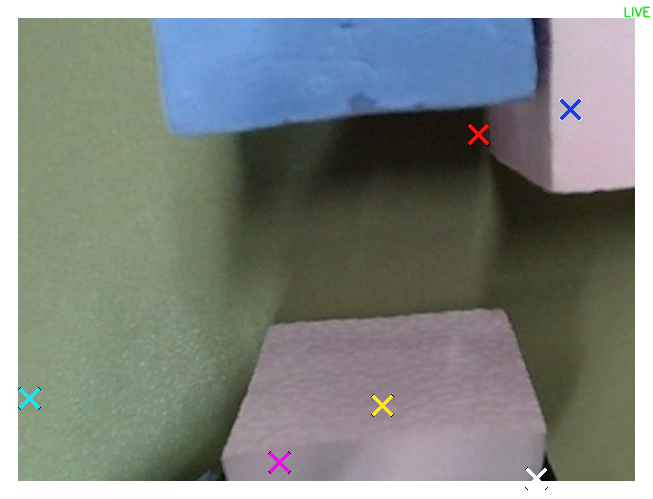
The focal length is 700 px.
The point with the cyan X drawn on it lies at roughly 19 cm from the camera.
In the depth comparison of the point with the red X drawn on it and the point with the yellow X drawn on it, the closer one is the point with the yellow X drawn on it.
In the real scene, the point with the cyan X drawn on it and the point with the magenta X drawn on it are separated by 9 cm, point to point.
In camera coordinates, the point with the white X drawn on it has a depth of 13 cm.
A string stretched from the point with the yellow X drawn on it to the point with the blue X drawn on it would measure 6 cm.
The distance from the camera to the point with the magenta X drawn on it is 13 cm.
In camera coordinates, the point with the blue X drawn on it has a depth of 11 cm.
